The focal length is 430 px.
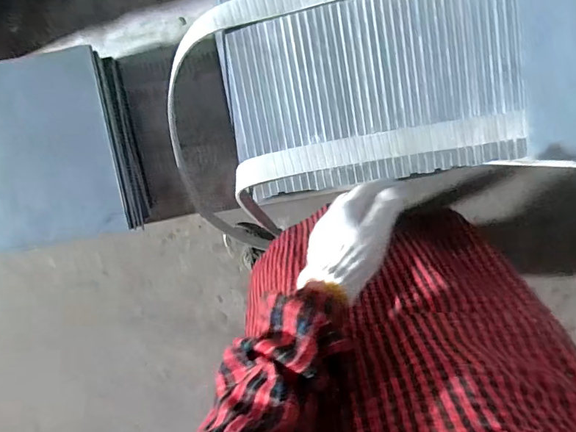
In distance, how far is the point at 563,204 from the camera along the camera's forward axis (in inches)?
44.09

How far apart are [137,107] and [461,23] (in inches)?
23.68

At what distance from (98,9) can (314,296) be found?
0.767 m

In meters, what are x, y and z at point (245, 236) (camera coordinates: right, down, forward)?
(-0.105, 0.052, 1.051)

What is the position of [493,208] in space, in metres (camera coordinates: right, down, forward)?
(0.516, -0.019, 1.105)

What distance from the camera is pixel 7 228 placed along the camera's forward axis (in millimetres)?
711

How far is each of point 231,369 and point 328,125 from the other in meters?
0.352

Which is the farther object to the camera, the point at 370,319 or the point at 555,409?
the point at 370,319

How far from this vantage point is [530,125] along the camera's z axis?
22.09 inches

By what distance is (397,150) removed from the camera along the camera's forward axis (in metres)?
0.577

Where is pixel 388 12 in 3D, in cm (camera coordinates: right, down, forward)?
(12.9, -26.4, 56.1)

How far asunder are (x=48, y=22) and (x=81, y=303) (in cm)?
78.6

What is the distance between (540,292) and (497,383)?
0.946 meters

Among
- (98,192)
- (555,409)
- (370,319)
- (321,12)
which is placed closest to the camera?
(555,409)

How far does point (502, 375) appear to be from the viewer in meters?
0.336

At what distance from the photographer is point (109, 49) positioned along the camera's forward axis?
2.673 ft

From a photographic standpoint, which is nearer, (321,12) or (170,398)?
(321,12)

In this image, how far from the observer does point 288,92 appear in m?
0.579

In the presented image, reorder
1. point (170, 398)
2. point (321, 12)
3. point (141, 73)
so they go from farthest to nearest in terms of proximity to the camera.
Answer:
point (170, 398)
point (141, 73)
point (321, 12)

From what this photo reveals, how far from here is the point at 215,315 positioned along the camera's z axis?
118.3 cm

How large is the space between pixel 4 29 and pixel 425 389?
941 millimetres

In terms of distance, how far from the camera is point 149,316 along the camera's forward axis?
123.1 cm

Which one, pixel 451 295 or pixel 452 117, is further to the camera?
pixel 452 117
